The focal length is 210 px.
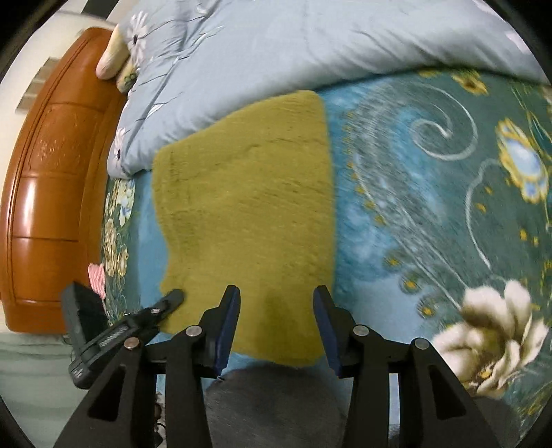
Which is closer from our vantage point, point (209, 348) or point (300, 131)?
point (209, 348)

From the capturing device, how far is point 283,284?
171 millimetres

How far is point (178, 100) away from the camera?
0.969 feet

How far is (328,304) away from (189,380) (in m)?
0.071

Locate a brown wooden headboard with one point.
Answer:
[51,193]

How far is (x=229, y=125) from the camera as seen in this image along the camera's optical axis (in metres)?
0.184

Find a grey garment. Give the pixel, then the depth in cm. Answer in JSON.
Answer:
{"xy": [276, 407], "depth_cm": 13.0}

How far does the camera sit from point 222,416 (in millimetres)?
121

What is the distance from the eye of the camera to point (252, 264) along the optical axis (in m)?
0.184

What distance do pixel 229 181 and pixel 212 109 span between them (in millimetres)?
146

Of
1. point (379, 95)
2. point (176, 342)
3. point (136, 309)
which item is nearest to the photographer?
point (176, 342)

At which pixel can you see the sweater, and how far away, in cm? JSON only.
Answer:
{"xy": [248, 213], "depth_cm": 18.4}

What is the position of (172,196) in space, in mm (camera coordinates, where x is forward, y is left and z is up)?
(216, 115, 45)

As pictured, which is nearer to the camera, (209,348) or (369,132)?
(209,348)

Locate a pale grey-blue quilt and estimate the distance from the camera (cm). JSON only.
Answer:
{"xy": [276, 55], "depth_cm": 18.6}

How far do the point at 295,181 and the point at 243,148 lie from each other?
0.204 feet

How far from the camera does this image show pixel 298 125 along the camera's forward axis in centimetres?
16.4

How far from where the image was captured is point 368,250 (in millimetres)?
167

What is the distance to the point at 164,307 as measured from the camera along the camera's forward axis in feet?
0.643

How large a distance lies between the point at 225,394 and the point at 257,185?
190 mm

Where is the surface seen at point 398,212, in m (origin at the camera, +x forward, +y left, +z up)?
(0.154, -0.102, 0.021)
